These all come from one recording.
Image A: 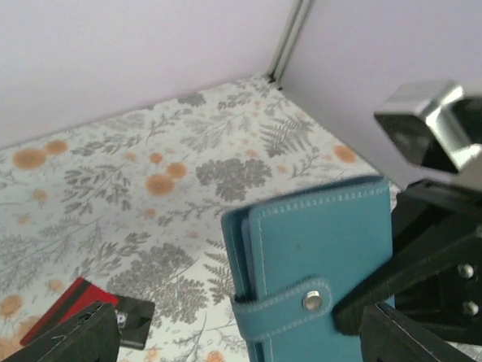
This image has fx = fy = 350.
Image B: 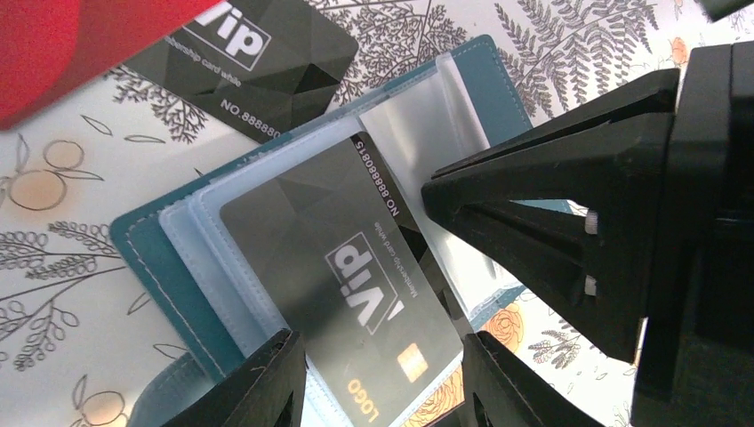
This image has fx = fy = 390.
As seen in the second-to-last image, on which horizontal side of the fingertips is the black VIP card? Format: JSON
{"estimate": "left"}
